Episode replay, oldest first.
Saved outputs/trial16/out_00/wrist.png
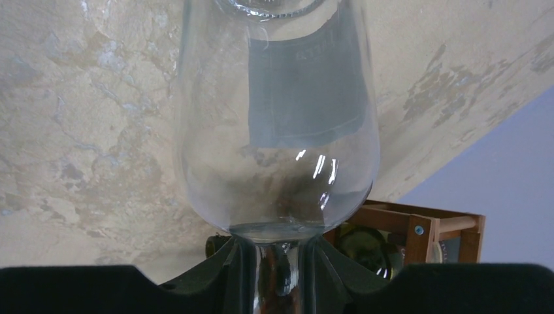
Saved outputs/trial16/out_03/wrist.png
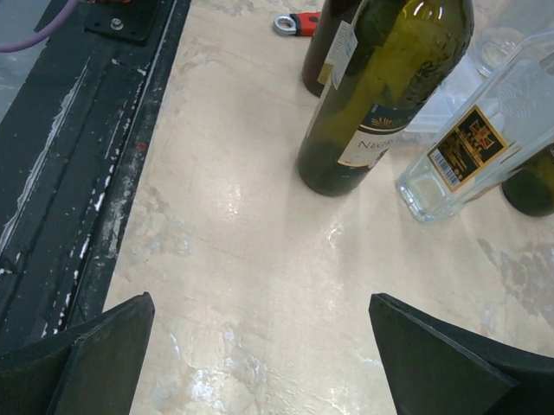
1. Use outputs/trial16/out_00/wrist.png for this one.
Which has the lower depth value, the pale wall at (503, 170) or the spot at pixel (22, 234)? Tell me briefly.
That's the spot at pixel (22, 234).
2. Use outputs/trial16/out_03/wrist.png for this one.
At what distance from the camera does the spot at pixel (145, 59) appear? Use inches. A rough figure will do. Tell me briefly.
Its depth is about 17 inches.
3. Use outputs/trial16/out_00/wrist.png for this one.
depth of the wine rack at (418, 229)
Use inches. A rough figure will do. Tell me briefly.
Somewhere near 10 inches.
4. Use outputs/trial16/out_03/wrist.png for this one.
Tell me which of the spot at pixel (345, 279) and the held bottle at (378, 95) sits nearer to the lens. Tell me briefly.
The held bottle at (378, 95), by the look of it.
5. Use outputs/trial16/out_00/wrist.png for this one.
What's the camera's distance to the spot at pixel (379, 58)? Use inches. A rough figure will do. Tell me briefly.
Its depth is about 12 inches.
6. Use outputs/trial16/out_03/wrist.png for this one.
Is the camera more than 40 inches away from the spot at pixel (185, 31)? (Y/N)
N.
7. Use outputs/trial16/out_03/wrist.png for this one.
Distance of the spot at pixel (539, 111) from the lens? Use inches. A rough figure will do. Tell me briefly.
It's roughly 11 inches from the lens.
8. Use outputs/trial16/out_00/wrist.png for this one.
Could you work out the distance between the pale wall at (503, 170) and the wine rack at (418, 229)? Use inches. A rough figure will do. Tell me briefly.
The distance is about 17 inches.
